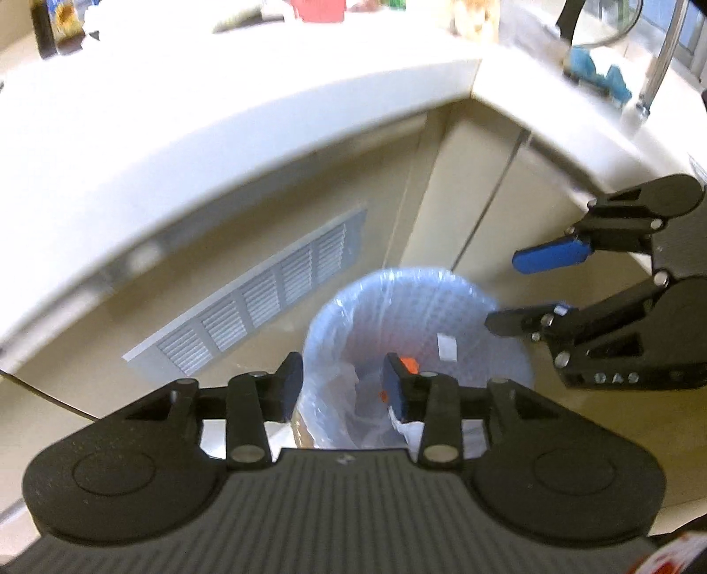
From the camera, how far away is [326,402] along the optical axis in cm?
27.9

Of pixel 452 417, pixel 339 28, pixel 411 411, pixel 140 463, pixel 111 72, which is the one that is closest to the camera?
pixel 140 463

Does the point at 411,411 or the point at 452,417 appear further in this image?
the point at 411,411

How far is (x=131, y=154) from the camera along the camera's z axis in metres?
0.09

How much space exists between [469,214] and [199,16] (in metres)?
0.31

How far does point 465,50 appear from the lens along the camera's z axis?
0.594 feet

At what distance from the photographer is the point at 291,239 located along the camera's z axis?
0.23 metres

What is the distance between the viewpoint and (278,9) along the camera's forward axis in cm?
17.5

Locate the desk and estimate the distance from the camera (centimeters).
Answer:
(220, 110), 10.1 centimeters

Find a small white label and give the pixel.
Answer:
[446,347]

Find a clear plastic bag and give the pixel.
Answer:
(327, 318)

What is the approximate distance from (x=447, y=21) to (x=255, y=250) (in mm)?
250

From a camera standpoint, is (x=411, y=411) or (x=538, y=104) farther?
(x=538, y=104)

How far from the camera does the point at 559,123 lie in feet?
0.60

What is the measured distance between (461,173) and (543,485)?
0.31 metres

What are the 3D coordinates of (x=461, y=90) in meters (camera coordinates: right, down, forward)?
(0.084, -0.136, 0.199)

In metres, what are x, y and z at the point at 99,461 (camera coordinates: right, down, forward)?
(-0.050, 0.037, 0.045)

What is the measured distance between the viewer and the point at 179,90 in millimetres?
110

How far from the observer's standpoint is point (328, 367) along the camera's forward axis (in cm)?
29.6

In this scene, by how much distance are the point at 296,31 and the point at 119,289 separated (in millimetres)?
189
